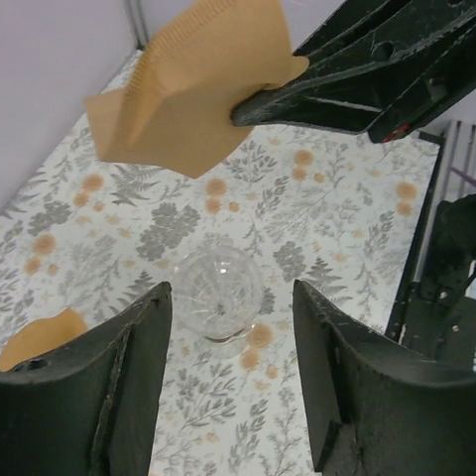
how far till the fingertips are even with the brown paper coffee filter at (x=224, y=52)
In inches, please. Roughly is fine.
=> 3
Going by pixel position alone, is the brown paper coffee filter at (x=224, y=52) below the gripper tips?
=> no
